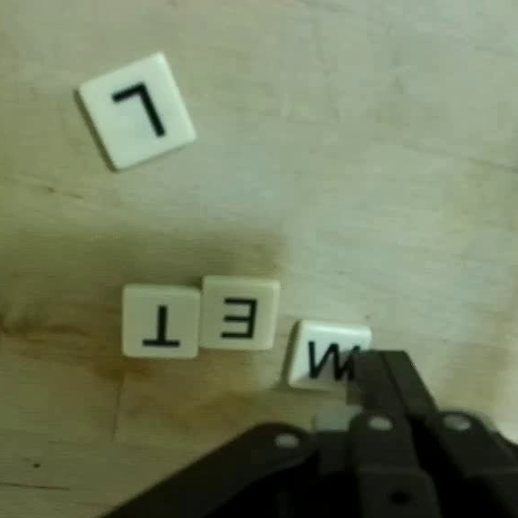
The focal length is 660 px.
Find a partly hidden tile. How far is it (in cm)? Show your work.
Location: (160, 306)
Opposite edges: (122, 320), (198, 322)
Span in pixels = sqrt((198 - 122)**2 + (322 - 320)**2) = 76 px
Actual span ~ 1.8 cm
Distance from the camera = focal length * actual span / span in pixels = 660 * 1.8 / 76 = 15.6 cm
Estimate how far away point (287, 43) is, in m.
0.138
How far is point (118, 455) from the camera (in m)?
0.185
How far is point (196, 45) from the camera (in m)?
0.136
